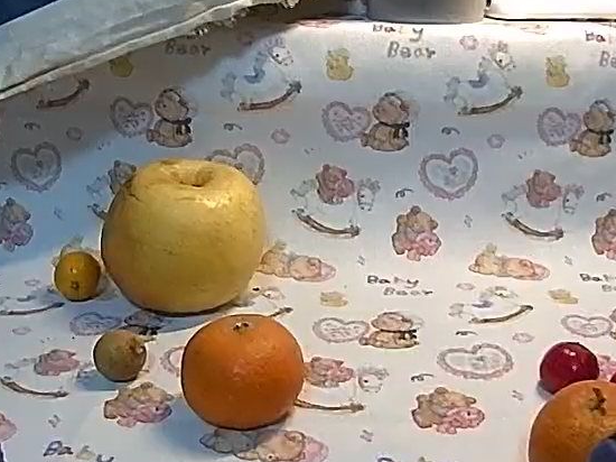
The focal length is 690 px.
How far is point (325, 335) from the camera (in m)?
0.346
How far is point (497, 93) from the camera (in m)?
0.393
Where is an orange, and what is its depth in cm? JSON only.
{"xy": [582, 413], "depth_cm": 21.5}
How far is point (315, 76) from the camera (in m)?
0.398
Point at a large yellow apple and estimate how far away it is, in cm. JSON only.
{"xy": [184, 236], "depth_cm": 34.0}
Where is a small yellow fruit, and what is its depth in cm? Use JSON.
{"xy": [78, 270], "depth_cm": 37.8}
